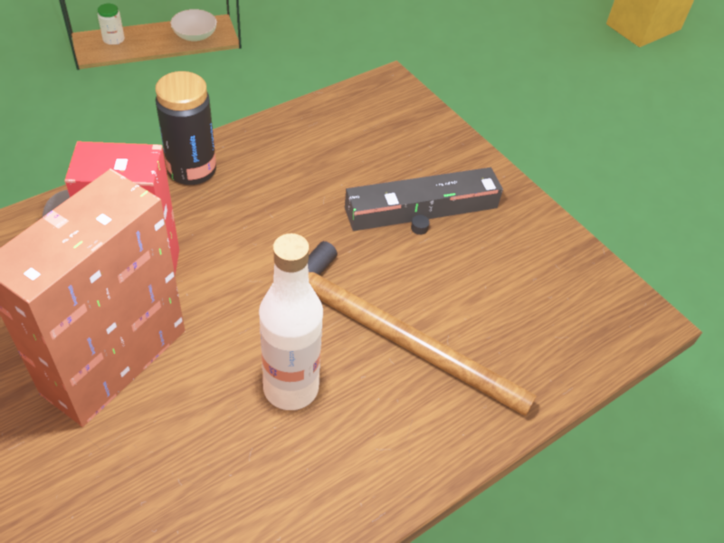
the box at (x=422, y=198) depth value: 0.99 m
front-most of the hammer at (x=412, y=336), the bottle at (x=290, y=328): The bottle
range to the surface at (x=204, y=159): 0.99 m
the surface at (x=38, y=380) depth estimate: 0.78 m
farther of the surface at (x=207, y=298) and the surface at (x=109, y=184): The surface at (x=207, y=298)
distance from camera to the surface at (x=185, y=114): 0.93 m
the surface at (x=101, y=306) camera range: 0.72 m
